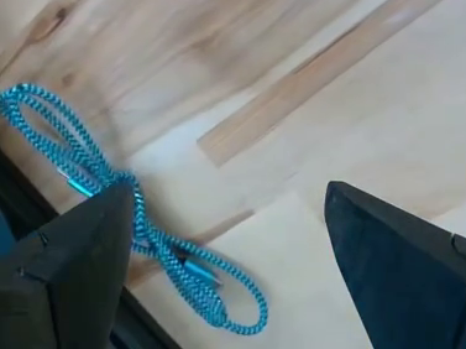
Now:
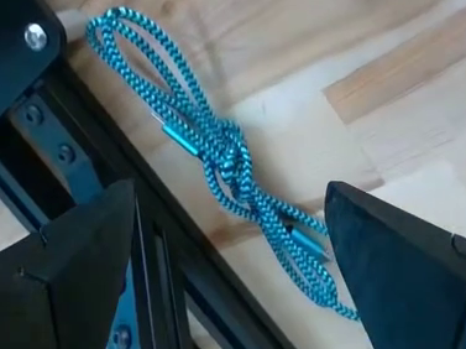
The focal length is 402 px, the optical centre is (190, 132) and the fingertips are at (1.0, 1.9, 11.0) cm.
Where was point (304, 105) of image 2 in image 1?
[183, 154]
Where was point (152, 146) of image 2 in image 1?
[61, 198]
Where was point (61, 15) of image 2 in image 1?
out of view
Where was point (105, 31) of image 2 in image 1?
[11, 103]
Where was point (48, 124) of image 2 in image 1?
out of view
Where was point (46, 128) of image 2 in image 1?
out of view
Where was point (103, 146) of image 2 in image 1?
[16, 201]
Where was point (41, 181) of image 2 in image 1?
out of view
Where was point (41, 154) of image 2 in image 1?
out of view
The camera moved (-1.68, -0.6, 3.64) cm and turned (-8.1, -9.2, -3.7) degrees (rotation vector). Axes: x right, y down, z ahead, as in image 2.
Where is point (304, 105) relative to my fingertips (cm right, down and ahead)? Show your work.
In image 1: (183, 154)
Lens distortion: small
Without the rotation = (183, 154) rotated by (8.1, 9.2, 3.7) degrees = (248, 99)
Disparity in x = 248 - 304 = -56 px
Pixels from centre = 248 - 190 = 58 px
Depth = (focal length * move right - pixels from centre * move ahead) / disparity = (402 * (-1.68) - 58 * 3.64) / (-56) = (-675.36 - 211.12) / (-56) = -886.48 / (-56) = 15.8 cm
Right of the camera = (x - centre x) * depth / focal length = (304 - 190) * 15.8 / 402 = 4.5 cm
Down from the camera = (y - centre y) * depth / focal length = (105 - 132) * 15.8 / 402 = -1.1 cm
Offset = (right, down, depth) - fingertips = (4.5, -1.1, 15.8) - (1.0, 1.9, 11.0) = (3.5, -3.0, 4.8) cm
If I closed now, would that point be between the fingertips? no
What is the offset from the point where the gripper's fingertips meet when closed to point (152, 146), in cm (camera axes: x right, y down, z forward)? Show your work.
In image 1: (61, 198)
Lens distortion: small
Without the rotation = (61, 198) rotated by (8.1, 9.2, 3.7) degrees = (128, 133)
Disparity in x = 128 - 152 = -24 px
Pixels from centre = 128 - 190 = -62 px
Depth = (focal length * move right - pixels from centre * move ahead) / disparity = (402 * (-1.68) - (-62) * 3.64) / (-24) = (-675.36 - (-225.68)) / (-24) = -449.68 / (-24) = 18.7 cm
Right of the camera = (x - centre x) * depth / focal length = (152 - 190) * 18.7 / 402 = -1.8 cm
Down from the camera = (y - centre y) * depth / focal length = (146 - 132) * 18.7 / 402 = 0.7 cm
Offset = (right, down, depth) - fingertips = (-1.8, 0.7, 18.7) - (1.0, 1.9, 11.0) = (-2.8, -1.2, 7.7) cm
If I closed now, would that point be between the fingertips? no
